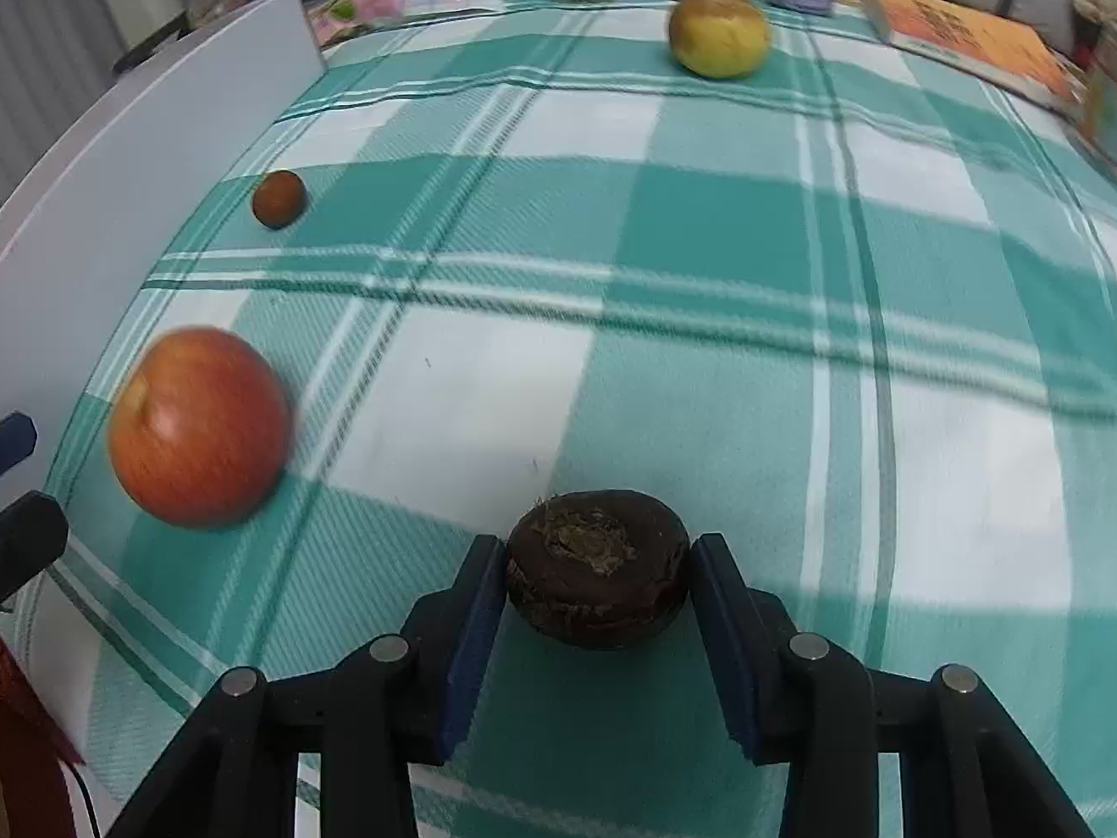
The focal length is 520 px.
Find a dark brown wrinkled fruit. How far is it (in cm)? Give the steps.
Position in the image: (599, 560)
Opposite edges: (507, 569), (684, 569)
Size in the image = 684 - 507 = 177 px
Real size ≈ 4.0 cm
Distance from the camera = focal length × real size / size in the image = 520 × 4.0 / 177 = 11.8 cm
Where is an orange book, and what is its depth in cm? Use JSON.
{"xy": [895, 17], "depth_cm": 29.4}
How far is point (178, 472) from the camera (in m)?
0.113
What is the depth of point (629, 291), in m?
0.181
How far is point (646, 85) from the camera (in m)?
0.261
